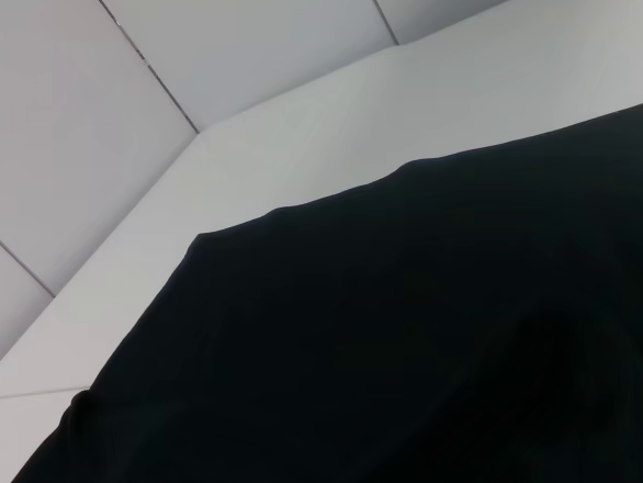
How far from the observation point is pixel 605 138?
0.483 m

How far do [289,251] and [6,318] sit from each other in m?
0.474

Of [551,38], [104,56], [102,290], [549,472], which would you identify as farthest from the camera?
[104,56]

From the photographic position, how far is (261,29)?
1.042 metres

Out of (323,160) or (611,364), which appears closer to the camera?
(611,364)

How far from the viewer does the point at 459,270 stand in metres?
0.459

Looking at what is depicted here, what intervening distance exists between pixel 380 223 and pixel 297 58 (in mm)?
561

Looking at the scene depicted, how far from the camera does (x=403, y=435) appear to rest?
368 mm

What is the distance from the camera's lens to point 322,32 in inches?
40.09

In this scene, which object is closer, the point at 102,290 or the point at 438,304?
the point at 438,304

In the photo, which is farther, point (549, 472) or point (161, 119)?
point (161, 119)

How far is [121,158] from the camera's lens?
3.499 feet

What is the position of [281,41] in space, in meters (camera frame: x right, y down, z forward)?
(-0.063, -0.315, 1.047)

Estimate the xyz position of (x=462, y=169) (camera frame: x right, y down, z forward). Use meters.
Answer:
(0.120, -0.061, 0.562)

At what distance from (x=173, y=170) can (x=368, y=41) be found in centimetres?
37.8

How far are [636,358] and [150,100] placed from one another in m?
0.963

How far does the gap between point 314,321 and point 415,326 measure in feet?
0.328

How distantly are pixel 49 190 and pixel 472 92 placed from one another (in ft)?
2.007

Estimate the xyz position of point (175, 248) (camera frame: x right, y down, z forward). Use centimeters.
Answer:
(-17.7, 0.9, 81.3)

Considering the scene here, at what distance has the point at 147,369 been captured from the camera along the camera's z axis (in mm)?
597

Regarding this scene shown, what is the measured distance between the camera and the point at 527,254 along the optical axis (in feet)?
1.415

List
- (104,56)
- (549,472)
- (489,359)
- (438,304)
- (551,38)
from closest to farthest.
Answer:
(549,472) → (489,359) → (438,304) → (551,38) → (104,56)

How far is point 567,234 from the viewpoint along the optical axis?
423 millimetres
